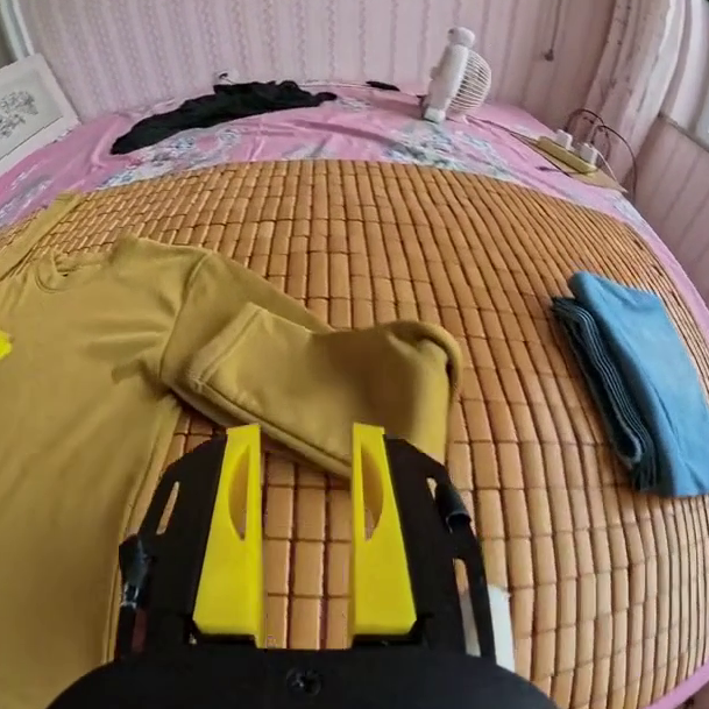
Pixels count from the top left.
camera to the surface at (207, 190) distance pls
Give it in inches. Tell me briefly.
In this image, the depth of the surface at (207, 190) is roughly 19.3in.
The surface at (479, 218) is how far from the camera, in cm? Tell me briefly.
From where the picture was taken, the surface at (479, 218) is about 48.5cm away.
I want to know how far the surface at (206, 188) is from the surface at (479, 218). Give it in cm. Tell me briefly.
Going straight from the surface at (206, 188) to the surface at (479, 218) covers 44.2cm.
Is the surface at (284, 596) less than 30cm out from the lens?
Yes
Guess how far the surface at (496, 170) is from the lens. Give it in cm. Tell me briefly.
The surface at (496, 170) appears at a camera distance of 64.3cm.
